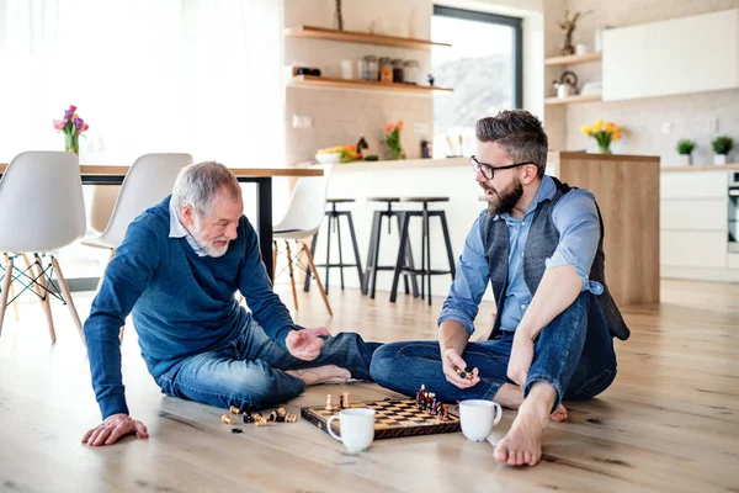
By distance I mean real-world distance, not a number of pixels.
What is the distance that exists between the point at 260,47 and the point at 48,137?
1.74m

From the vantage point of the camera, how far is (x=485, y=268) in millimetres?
2754

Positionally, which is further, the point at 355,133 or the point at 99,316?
the point at 355,133

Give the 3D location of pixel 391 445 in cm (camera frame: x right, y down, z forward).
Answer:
(5, 47, 231)

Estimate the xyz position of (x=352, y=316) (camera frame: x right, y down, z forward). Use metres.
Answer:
(-0.09, 0.37, 5.18)

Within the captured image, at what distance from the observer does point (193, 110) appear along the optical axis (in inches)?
267

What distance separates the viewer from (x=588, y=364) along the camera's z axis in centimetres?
262

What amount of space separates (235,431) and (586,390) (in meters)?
0.99

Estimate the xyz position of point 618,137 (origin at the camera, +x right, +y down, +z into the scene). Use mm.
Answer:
(2125, -929, 8359)

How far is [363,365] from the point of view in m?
3.18

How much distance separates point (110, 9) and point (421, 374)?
4531 millimetres

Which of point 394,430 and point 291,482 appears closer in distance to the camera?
point 291,482

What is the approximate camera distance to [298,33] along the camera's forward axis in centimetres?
723

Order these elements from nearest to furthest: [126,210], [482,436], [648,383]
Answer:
[482,436], [648,383], [126,210]

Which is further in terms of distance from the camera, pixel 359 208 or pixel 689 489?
pixel 359 208

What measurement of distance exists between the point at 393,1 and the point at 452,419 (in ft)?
19.6

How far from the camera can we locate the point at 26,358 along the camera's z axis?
12.5 ft

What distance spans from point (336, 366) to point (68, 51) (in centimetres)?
386

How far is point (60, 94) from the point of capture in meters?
6.16

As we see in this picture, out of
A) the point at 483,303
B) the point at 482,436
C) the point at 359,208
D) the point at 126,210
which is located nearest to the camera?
the point at 482,436

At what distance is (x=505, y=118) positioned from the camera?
8.45 feet

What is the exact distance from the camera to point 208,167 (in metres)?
2.56

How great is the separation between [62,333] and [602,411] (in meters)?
2.78
